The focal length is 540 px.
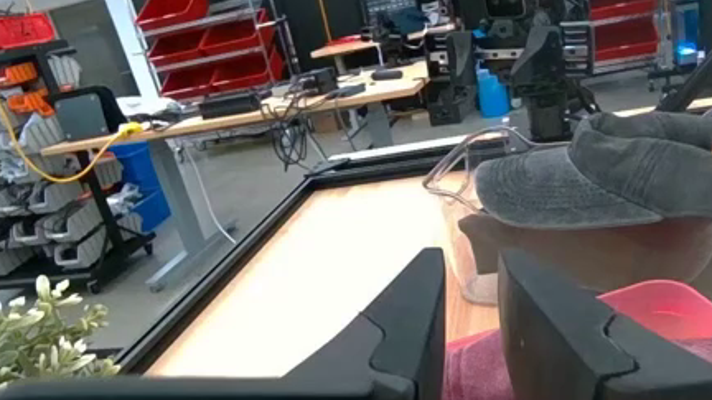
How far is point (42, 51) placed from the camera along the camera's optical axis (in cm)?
265.3

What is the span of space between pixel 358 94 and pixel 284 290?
1.643 m

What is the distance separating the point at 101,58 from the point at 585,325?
18.437ft

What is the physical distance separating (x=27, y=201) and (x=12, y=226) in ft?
1.157

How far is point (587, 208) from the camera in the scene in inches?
13.73

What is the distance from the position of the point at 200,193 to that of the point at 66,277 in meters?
0.826

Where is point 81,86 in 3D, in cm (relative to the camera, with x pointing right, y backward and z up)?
(-141.1, -294.7, 59.5)

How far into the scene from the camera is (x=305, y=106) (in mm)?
2167

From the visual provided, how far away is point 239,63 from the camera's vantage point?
15.791 feet

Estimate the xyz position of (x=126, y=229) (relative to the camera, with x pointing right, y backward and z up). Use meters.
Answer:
(-1.356, -3.392, -0.174)

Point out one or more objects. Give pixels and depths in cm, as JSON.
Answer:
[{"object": "red bin", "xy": [671, 310], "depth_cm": 27.7}]

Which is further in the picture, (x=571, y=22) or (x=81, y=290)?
(x=81, y=290)

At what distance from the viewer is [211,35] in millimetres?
4792

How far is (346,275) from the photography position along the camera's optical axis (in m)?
0.551

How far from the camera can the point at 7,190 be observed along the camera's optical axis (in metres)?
3.003

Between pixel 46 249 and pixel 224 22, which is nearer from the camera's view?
pixel 46 249

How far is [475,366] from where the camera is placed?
0.226 metres

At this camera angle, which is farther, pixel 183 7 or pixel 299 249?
pixel 183 7
